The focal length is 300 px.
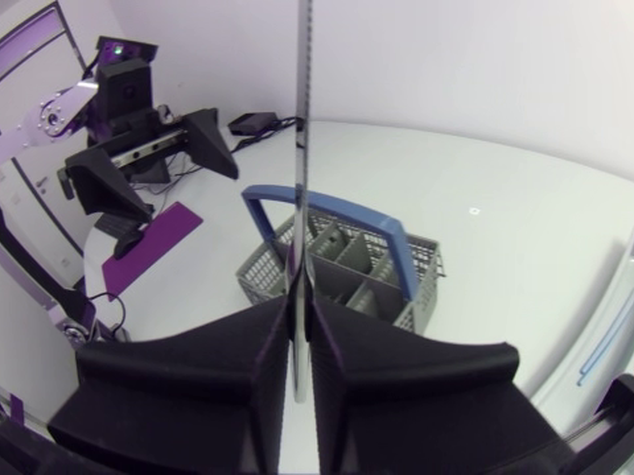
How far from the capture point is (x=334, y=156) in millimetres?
797

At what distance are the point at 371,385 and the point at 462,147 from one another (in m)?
0.738

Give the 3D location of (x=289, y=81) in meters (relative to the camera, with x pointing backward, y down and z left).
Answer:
(-1.015, -0.586, 0.097)

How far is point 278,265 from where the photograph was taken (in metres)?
0.433

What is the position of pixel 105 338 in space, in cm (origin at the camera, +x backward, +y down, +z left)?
(-42.5, 19.1, 38.2)

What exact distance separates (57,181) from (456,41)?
2975 mm

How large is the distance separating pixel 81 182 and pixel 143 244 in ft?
2.308

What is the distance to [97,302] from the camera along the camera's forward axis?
658 mm

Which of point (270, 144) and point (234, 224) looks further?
point (270, 144)

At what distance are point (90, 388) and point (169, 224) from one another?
0.894 metres

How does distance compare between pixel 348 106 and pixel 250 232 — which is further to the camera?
pixel 348 106

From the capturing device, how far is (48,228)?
6.373 feet

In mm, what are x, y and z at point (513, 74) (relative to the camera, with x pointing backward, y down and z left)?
(-482, -348, -437)

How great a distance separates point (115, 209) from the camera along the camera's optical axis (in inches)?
7.41

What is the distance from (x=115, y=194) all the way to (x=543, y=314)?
484 millimetres

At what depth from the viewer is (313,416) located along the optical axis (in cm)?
33.0

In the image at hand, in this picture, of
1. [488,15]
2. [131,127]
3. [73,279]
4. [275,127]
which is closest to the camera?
[131,127]

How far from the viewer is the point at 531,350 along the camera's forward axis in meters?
0.287

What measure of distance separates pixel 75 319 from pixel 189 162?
98.7 cm

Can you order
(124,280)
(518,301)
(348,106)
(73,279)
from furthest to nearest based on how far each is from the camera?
(73,279), (348,106), (124,280), (518,301)

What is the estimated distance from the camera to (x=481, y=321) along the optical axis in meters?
0.347

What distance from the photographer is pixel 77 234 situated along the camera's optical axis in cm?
217.1

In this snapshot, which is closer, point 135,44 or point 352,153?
point 135,44
